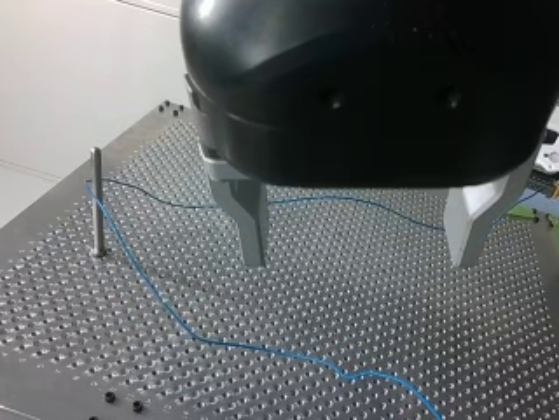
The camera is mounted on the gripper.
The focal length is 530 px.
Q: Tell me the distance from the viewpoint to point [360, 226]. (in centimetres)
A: 87.8 centimetres
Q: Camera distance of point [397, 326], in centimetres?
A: 70.1 centimetres
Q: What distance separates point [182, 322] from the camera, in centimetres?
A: 64.5 centimetres
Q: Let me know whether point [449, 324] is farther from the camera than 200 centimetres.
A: No
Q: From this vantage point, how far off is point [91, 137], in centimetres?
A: 181.5 centimetres
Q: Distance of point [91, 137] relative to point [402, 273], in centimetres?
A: 134.1 centimetres
